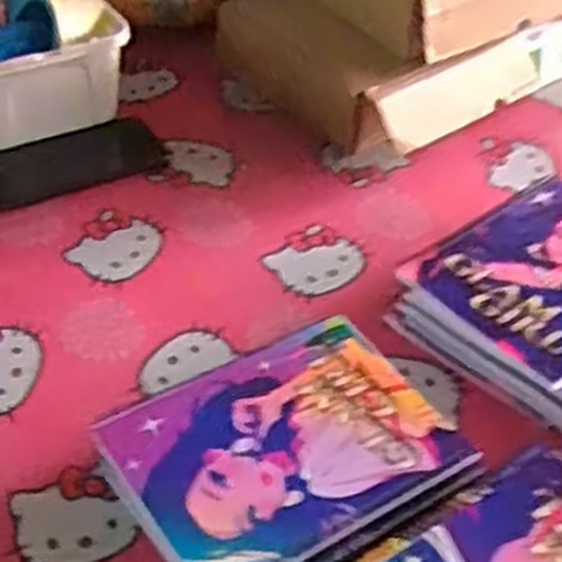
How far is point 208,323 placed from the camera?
76.2cm

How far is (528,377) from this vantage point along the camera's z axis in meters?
0.702

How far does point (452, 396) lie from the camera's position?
73.1 cm

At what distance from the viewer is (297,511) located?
0.599 meters

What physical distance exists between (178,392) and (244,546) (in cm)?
12.5

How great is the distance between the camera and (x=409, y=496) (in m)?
0.616

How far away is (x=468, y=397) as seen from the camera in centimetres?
72.6

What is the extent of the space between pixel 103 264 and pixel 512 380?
0.334 m

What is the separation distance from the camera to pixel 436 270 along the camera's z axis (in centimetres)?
76.6

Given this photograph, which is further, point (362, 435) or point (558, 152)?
point (558, 152)

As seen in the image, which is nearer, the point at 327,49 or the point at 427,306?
the point at 427,306

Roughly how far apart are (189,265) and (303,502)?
0.276 m

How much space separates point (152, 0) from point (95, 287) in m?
0.379

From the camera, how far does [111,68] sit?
2.913ft

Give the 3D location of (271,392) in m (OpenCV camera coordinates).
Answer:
(-0.007, 0.074, 0.661)

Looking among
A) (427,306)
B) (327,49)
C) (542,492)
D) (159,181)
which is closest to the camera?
(542,492)

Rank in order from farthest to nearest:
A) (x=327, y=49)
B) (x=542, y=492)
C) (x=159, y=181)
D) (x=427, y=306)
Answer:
(x=327, y=49), (x=159, y=181), (x=427, y=306), (x=542, y=492)

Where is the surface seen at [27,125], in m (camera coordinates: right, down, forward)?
(-0.230, -0.142, 0.894)

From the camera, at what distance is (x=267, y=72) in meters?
1.016

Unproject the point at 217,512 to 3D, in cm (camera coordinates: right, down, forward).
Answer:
(-3.8, 13.8, 59.2)

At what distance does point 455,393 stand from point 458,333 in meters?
0.044

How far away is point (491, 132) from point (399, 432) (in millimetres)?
410
